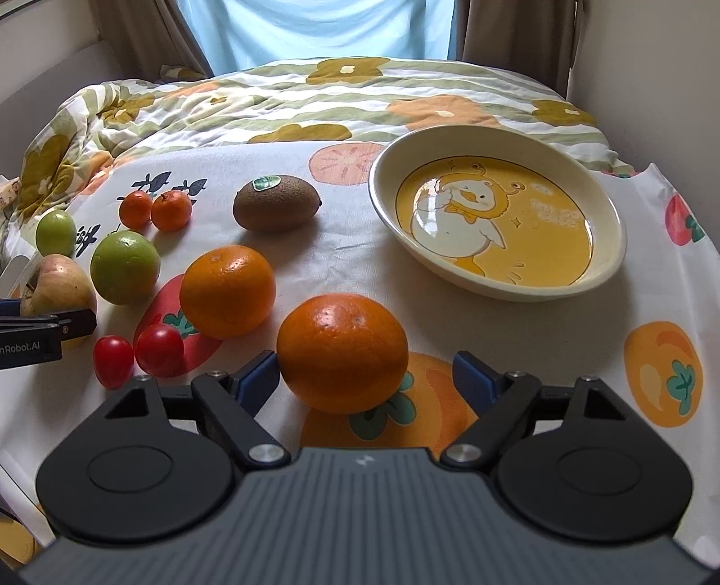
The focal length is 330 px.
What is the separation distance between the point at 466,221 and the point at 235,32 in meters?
1.656

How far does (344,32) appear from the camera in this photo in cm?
122.7

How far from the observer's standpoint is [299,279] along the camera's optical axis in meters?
0.221

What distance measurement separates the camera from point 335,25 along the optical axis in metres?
1.202

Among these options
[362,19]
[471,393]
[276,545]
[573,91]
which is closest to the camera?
[276,545]

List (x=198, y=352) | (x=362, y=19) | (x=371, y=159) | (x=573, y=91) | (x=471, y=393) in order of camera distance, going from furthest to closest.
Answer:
(x=362, y=19) → (x=573, y=91) → (x=371, y=159) → (x=198, y=352) → (x=471, y=393)

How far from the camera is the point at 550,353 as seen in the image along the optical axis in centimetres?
17.6

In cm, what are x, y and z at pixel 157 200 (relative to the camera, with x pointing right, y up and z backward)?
(-17.8, 6.7, -24.7)

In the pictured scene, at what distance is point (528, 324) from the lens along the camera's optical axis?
19.0 centimetres

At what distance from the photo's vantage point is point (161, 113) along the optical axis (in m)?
0.904

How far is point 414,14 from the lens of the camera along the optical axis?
1.140m

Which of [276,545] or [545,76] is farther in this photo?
[545,76]

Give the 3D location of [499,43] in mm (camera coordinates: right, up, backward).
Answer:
(563, 968, -1056)

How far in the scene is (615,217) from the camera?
7.95 inches

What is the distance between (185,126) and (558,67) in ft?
4.724

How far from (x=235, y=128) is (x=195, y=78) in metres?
0.893

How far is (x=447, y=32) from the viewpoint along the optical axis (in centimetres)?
119.0

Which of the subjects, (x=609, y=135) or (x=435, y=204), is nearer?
(x=435, y=204)

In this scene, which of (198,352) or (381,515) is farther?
(198,352)

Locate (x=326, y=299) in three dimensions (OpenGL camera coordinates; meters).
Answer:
(-0.015, -0.009, -0.140)

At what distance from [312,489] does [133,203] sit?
0.308 m

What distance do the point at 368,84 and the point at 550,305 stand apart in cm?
95.1

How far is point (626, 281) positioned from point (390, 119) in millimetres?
674
